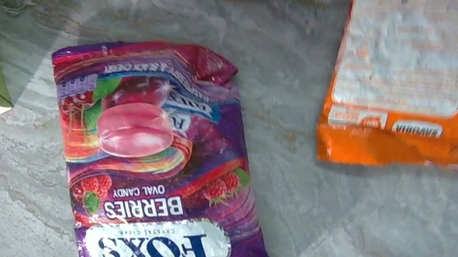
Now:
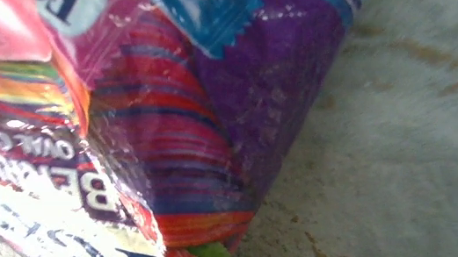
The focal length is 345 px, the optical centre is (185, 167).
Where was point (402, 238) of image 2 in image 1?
[259, 180]
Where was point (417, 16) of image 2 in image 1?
[257, 106]
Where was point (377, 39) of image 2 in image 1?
[247, 112]
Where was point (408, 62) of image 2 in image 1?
[256, 120]
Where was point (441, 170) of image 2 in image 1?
[268, 154]
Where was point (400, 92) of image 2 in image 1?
[255, 129]
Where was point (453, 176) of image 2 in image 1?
[272, 156]
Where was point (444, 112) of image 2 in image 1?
[267, 135]
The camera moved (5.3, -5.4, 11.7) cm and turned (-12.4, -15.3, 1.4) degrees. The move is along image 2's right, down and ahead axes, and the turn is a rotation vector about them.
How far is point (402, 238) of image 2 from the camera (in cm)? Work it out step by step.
Same point in image 1: (259, 180)
Lens distortion: small
Corrected for the turn = (259, 180) rotated by (12.4, 15.3, -1.4) degrees = (366, 98)
Shift in y = 98 - 238 = -140 px
Pixels from centre = 98 - 167 = -69 px
Depth = (focal length × move down - pixels from centre × move ahead) / shift = (345 × (-5.4) - (-69) × 11.7) / (-140) = (-1863 - (-807.3)) / (-140) = -1055.7 / (-140) = 7.5 cm
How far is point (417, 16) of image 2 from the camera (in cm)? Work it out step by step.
Same point in image 1: (257, 106)
Lens distortion: small
Corrected for the turn = (257, 106) rotated by (12.4, 15.3, -1.4) degrees = (368, 10)
Shift in x = 368 - 417 = -49 px
Pixels from centre = 368 - 185 = 183 px
Depth = (focal length × move right - pixels from centre × move ahead) / shift = (345 × 5.3 - 183 × 11.7) / (-49) = (1828.5 - 2141.1) / (-49) = -312.6 / (-49) = 6.4 cm
